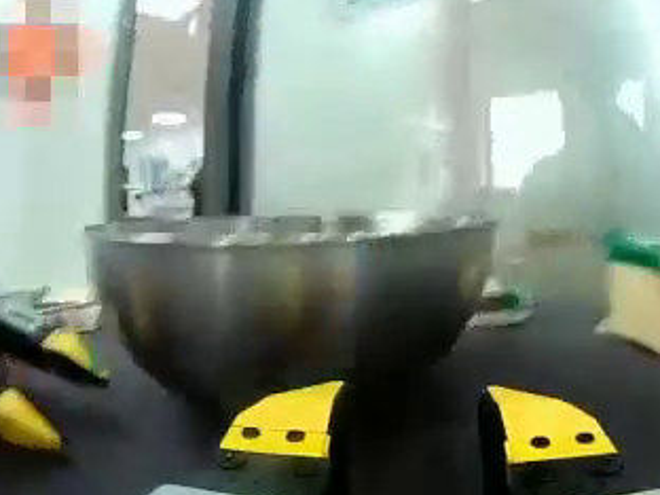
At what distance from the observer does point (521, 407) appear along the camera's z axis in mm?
89

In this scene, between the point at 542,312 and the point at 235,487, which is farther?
the point at 542,312

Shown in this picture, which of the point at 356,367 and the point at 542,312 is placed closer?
the point at 356,367

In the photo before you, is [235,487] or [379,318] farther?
[379,318]

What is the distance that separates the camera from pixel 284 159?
0.937 meters

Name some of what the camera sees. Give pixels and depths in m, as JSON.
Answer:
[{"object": "bowl", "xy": [290, 292], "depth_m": 0.181}]

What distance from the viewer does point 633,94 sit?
453 millimetres

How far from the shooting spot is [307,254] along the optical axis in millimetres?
176

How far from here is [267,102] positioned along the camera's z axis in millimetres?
961

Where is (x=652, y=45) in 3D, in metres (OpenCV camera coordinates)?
(0.409, -0.251, 0.420)

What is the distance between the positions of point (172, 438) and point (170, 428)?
1.4 cm

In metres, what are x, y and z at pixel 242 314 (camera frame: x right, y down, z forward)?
(-0.037, 0.028, 0.184)

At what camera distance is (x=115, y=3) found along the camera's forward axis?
156.8 centimetres

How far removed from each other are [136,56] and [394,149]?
1420mm

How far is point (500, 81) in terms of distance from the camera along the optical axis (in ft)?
1.918

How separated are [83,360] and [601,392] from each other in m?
0.339

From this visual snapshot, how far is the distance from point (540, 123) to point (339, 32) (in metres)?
0.442

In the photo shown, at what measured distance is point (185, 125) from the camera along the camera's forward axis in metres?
1.351
